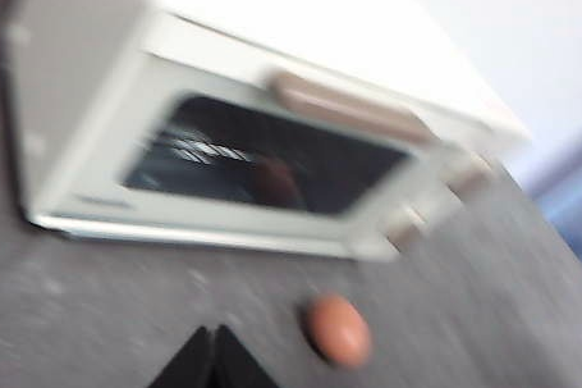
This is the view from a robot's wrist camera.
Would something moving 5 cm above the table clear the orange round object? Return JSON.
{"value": true}
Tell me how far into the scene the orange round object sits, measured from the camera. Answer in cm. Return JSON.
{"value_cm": 47.2}
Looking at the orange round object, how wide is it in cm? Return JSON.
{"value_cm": 6.2}
